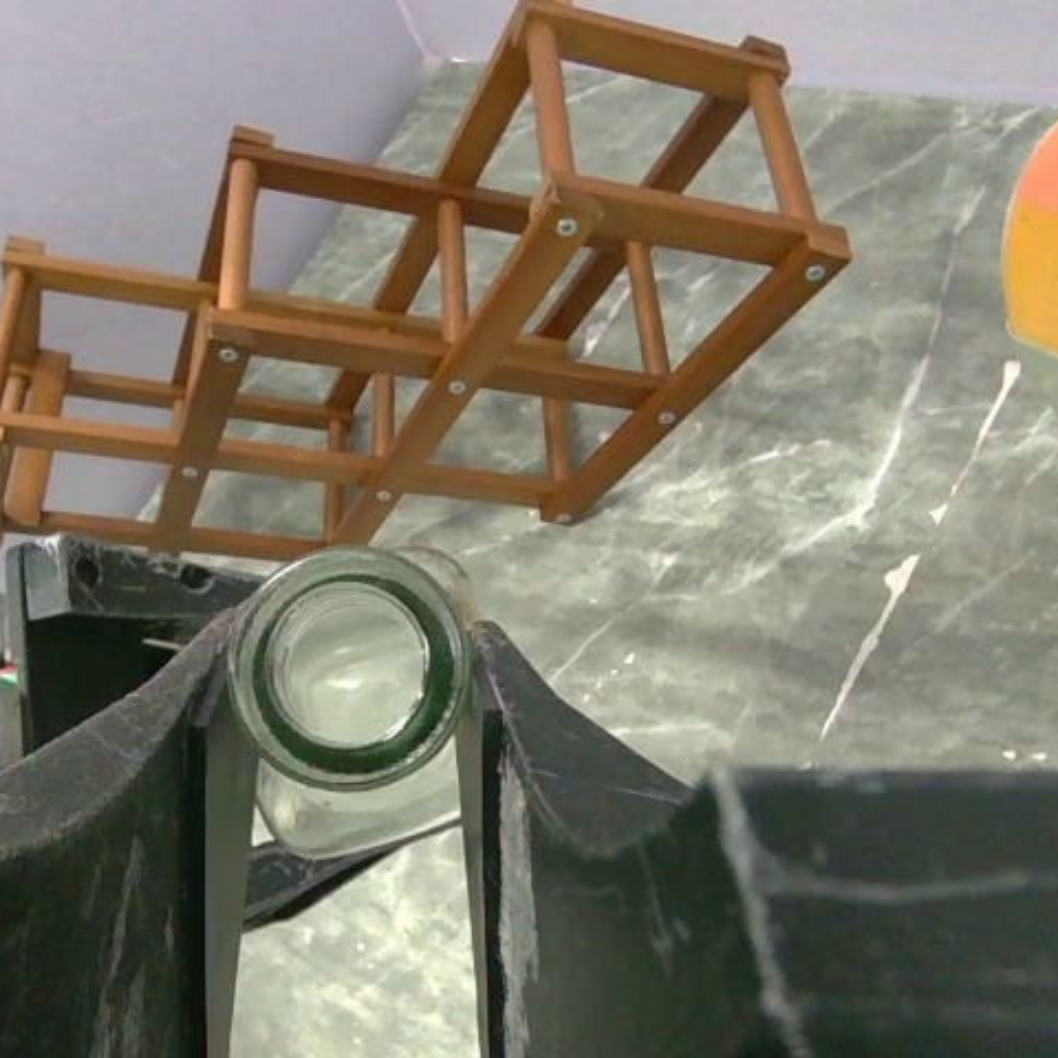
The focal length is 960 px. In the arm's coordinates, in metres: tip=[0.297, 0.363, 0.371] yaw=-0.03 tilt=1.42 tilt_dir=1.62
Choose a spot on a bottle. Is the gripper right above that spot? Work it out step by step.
Bottle: at (349, 638)
Going straight down, the gripper lands at: (366, 644)
Error right in the image ~ 0.009 m
Error up in the image ~ -0.009 m
Image right, in the arm's axes = (cos(yaw), sin(yaw)) = (cos(-0.03), sin(-0.03)) = (1.000, -0.030)
Image up, in the arm's axes = (-sin(yaw), cos(yaw)) = (0.030, 1.000)
Move = error right * image right + error up * image up = 0.009 * (1.000, -0.030) + (-0.009) * (0.030, 1.000) = (0.009, -0.009) m
Target = tip + move = (0.297, 0.363) + (0.009, -0.009) = (0.306, 0.354) m
Distance to move = sqrt(0.009**2 + (-0.009)**2) = 0.013 m
Lined up (within 0.02 m)? 0.013 < 0.02, so yes
